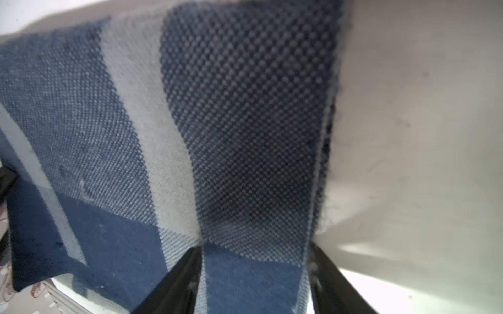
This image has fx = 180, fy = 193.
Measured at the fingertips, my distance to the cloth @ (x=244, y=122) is 6.8 centimeters.
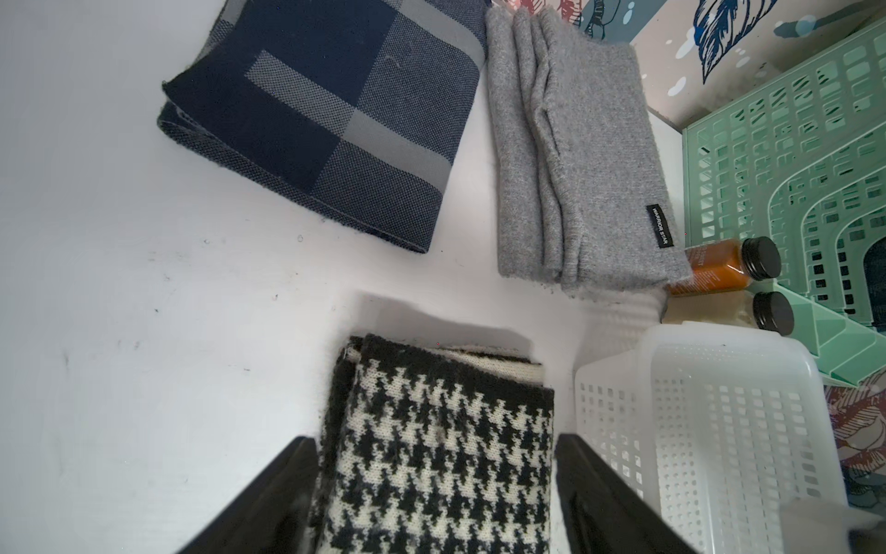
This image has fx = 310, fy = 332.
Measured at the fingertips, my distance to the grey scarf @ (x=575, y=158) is 30.7 centimeters.
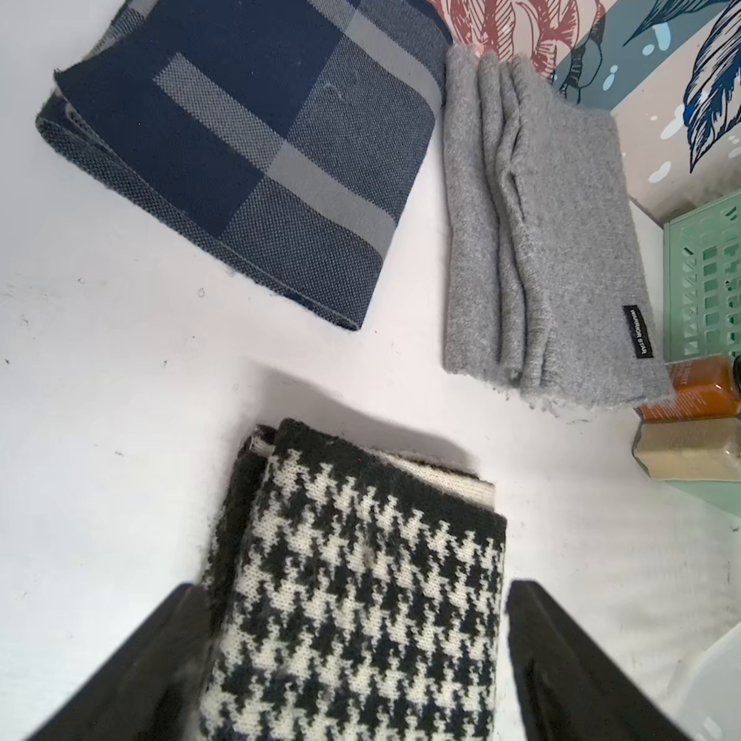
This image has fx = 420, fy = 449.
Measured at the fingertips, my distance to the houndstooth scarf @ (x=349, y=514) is 13.7 centimeters.
